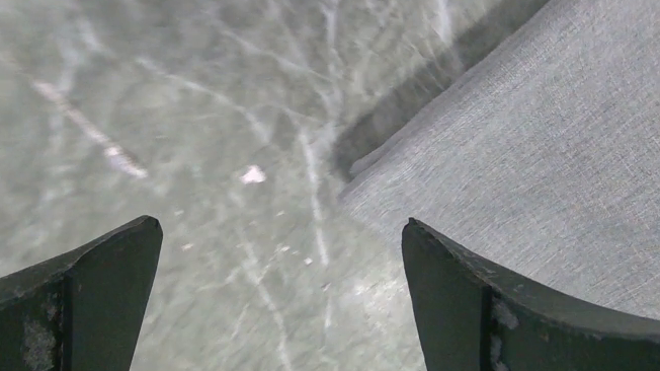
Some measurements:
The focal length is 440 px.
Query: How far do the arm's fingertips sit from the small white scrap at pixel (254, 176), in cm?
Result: 10.5
